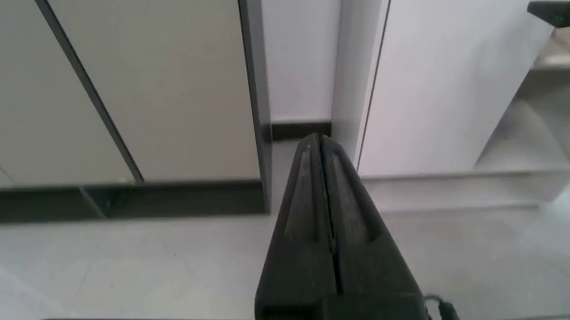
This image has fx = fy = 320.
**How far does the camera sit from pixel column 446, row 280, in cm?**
around 60.1 cm

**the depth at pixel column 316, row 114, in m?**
around 0.816 m

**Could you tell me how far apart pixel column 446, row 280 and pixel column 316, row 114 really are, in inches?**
around 18.6 in

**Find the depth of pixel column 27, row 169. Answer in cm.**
around 57.6 cm

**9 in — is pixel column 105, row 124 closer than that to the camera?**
no

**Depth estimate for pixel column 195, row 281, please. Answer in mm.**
around 609 mm

